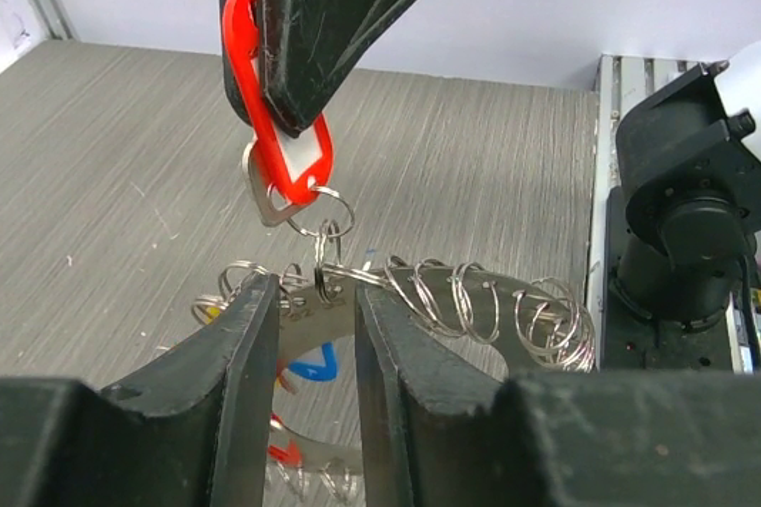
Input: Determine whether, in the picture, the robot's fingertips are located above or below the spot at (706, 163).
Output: Below
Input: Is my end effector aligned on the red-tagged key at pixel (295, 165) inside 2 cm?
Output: No
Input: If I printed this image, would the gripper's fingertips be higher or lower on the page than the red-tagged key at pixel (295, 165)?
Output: Lower
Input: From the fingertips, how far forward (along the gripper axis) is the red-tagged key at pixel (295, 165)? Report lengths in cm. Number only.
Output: 0.6
